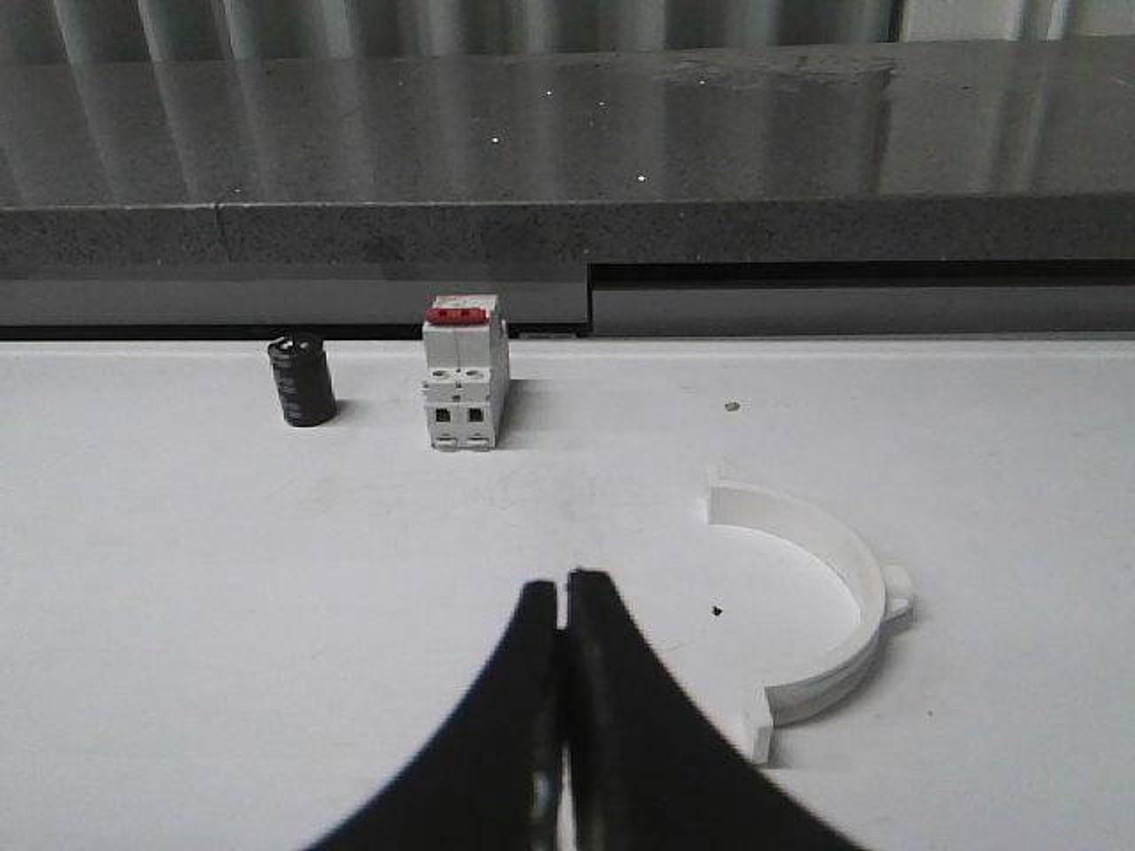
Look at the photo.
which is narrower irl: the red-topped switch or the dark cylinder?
the dark cylinder
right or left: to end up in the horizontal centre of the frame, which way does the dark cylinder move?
right
